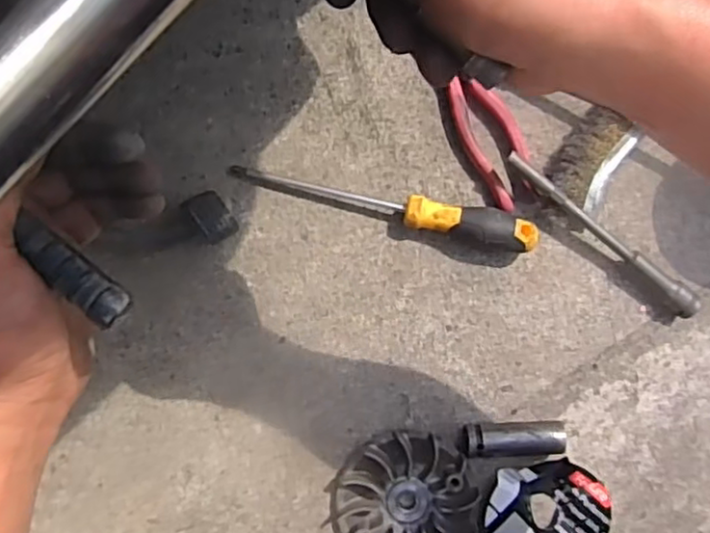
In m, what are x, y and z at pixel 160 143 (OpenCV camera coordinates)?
(-0.152, -0.099, 0.537)

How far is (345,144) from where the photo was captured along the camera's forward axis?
54.7cm

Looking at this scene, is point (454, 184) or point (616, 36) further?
point (454, 184)

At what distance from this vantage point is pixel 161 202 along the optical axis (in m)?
0.317

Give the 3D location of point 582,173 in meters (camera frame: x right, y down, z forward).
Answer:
(0.184, -0.076, 0.532)

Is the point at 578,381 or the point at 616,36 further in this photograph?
the point at 578,381

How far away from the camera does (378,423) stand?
542 millimetres

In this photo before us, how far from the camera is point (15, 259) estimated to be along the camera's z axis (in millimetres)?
238

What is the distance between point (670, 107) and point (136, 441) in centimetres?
45.2

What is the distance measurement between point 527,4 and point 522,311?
0.360 metres

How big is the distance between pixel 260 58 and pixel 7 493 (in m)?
0.377

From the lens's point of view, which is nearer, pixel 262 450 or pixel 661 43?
pixel 661 43

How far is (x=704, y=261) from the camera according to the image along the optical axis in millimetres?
552

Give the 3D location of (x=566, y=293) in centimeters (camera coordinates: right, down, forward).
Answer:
(17.5, 2.1, 55.1)

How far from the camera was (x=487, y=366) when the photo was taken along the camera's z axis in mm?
548

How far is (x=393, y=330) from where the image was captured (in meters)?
0.548

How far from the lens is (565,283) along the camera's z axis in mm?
551

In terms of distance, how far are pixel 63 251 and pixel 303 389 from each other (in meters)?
0.320

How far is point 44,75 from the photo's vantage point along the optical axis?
0.115m

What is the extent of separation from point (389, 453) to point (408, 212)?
0.187m

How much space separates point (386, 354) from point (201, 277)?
0.158m
